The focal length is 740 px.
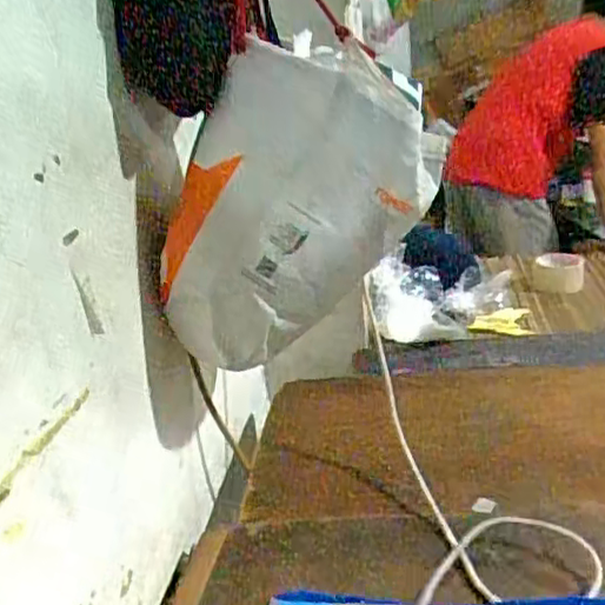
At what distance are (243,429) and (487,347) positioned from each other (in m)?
0.405

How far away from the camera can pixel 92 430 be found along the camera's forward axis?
61.9cm

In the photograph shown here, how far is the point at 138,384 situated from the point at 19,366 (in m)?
0.219

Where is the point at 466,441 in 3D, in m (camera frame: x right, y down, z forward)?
(0.213, 0.181, 0.949)

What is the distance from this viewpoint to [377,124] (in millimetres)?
687

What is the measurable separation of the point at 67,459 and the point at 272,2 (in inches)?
19.30

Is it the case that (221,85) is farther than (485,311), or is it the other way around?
(485,311)

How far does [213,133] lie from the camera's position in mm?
740

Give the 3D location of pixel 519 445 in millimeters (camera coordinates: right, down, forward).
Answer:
(275, 181, 927)

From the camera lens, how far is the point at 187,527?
2.734ft

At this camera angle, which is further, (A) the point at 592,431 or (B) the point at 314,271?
(A) the point at 592,431

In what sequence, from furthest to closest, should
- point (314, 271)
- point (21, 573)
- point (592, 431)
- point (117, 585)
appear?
1. point (592, 431)
2. point (314, 271)
3. point (117, 585)
4. point (21, 573)

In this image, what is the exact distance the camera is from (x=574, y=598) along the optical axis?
25.58 inches

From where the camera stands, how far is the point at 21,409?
52.4cm

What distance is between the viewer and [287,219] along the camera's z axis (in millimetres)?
701

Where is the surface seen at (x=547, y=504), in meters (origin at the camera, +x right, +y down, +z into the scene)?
(0.269, 0.221, 0.800)

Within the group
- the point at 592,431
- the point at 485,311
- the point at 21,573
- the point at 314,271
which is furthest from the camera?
the point at 485,311

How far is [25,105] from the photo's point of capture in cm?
53.2

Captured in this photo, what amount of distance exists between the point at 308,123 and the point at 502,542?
0.448 m

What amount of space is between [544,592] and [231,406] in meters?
0.542

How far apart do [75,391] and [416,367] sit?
2.083ft

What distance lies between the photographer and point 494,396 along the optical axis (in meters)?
0.993

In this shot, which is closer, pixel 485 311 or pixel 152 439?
pixel 152 439
